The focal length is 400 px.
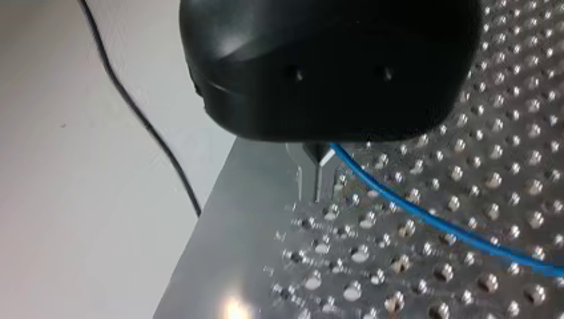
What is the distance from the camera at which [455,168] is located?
0.748 feet

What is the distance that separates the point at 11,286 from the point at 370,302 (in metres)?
0.325

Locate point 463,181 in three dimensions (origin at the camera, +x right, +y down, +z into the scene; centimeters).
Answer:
(9.7, 0.5, 22.3)

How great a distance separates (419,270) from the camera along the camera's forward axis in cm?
20.0

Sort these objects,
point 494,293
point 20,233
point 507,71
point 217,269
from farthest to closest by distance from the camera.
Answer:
1. point 20,233
2. point 507,71
3. point 217,269
4. point 494,293

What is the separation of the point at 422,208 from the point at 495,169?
0.159 ft

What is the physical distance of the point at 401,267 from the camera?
0.202 metres

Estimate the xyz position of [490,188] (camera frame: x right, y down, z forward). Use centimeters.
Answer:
(11.0, 0.9, 21.9)

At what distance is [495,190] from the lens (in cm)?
21.8

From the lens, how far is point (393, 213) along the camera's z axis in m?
0.218

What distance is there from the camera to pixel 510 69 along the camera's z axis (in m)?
0.265

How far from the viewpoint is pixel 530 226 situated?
0.205 meters

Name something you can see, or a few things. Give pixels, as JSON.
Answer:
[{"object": "blue cable", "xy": [426, 217]}]

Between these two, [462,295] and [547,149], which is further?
[547,149]

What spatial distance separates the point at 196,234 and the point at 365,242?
0.304 feet

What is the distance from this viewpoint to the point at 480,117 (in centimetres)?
24.5

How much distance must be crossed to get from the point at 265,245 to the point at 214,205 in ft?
0.132

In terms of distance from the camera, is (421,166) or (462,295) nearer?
(462,295)
